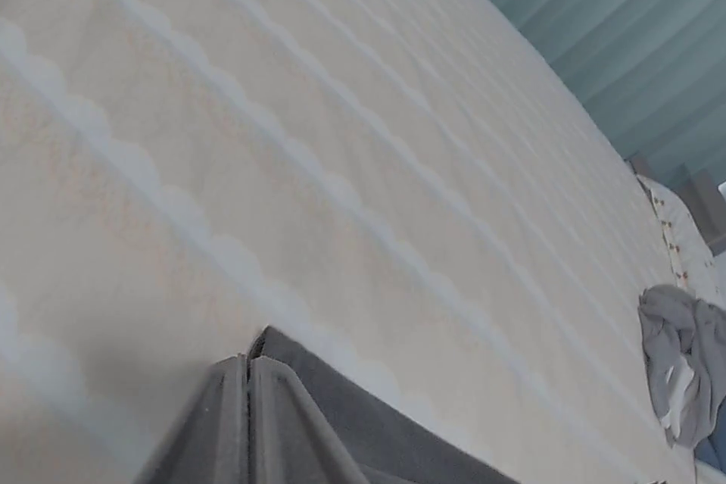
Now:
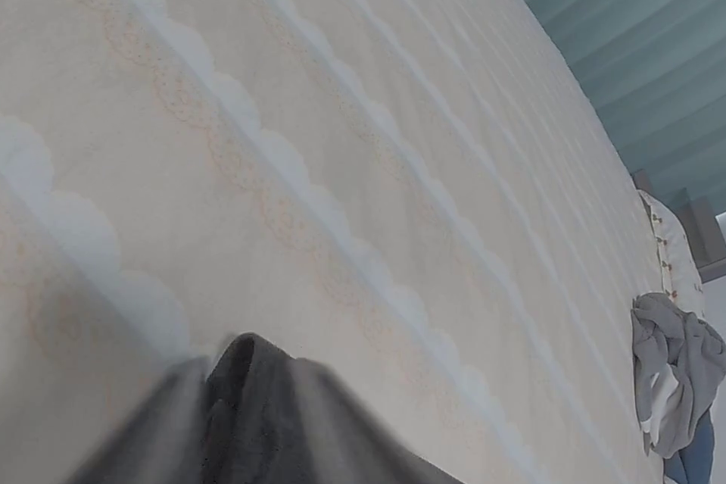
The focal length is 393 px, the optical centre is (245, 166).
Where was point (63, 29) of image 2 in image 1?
[13, 172]
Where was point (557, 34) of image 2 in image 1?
[535, 31]
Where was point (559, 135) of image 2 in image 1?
[543, 146]
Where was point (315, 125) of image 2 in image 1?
[268, 217]
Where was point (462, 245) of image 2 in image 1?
[435, 302]
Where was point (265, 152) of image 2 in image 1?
[217, 258]
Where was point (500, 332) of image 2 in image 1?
[484, 378]
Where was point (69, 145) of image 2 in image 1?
[29, 289]
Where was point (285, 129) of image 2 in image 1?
[236, 229]
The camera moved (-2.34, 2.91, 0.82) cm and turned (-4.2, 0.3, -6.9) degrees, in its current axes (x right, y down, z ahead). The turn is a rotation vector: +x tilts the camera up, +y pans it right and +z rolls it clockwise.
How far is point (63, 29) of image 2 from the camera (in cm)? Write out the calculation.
Match in image 1: (13, 172)
Lens distortion: too large to triangulate
Depth ≈ 12.4 cm
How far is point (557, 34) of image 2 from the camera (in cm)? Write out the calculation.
Match in image 1: (535, 31)
Lens distortion: too large to triangulate
Depth ≈ 114.7 cm
